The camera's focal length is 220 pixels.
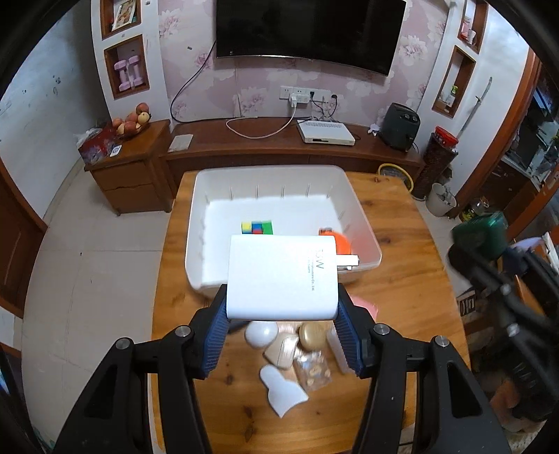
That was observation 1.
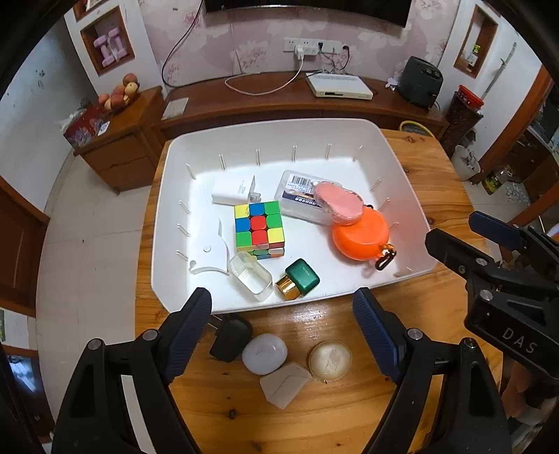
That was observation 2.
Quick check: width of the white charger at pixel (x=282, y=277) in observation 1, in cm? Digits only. 5.3
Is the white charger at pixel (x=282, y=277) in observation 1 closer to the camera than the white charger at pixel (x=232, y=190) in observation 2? Yes
